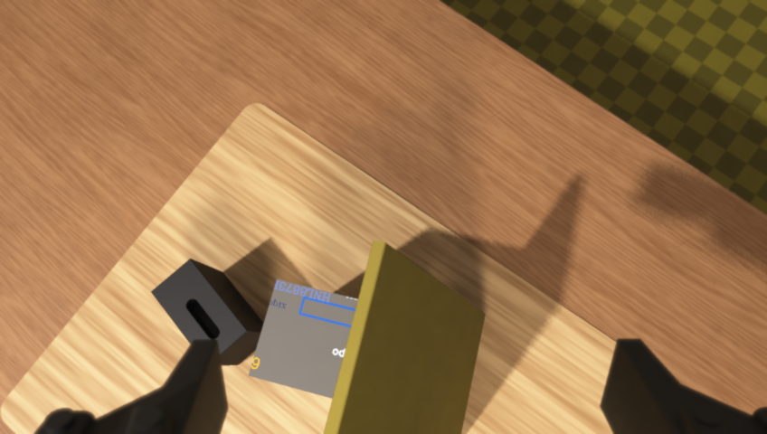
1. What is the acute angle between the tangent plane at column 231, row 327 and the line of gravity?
~90 degrees
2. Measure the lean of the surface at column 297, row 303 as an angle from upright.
~90 degrees
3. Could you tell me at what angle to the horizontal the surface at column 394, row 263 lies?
~72 degrees
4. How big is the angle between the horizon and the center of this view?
~75 degrees
